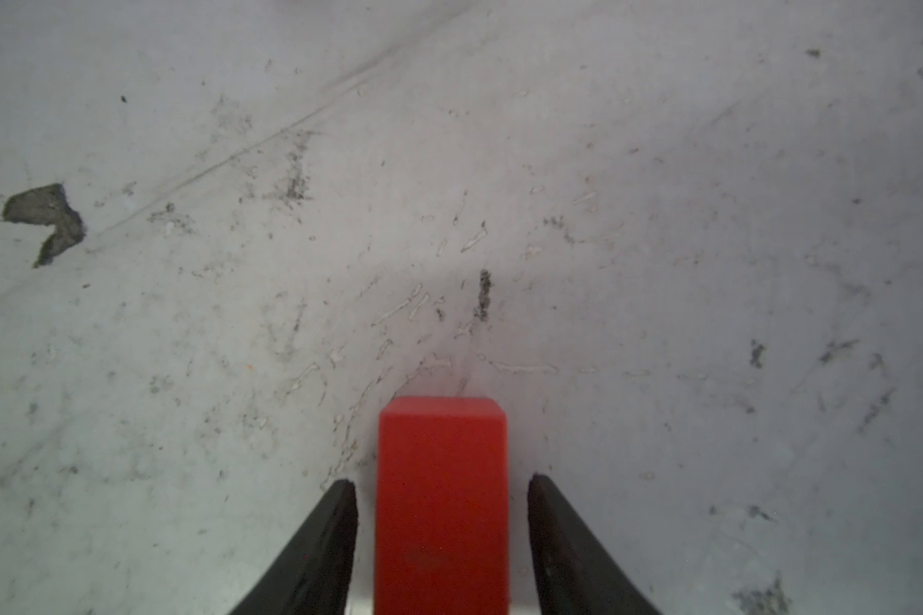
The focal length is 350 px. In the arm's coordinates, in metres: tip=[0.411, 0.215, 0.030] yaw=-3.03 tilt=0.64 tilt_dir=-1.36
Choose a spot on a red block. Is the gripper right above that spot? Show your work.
Red block: at (441, 498)
Spot straight below the gripper: (433, 494)
Error right in the picture ~ 0.004 m
Error up in the picture ~ 0.007 m
Picture right, in the arm's axes = (cos(yaw), sin(yaw)) = (cos(-3.03), sin(-3.03)) = (-0.994, -0.111)
Picture up, in the arm's axes = (-sin(yaw), cos(yaw)) = (0.111, -0.994)
Move = error right * picture right + error up * picture up = 0.004 * (-0.994, -0.111) + 0.007 * (0.111, -0.994) = (-0.003, -0.007) m
Goal = tip + move = (0.411, 0.215) + (-0.003, -0.007) = (0.408, 0.208) m
Distance to move = sqrt((-0.003)**2 + (-0.007)**2) = 0.008 m
Lined up (within 0.02 m)? 0.008 < 0.02, so yes
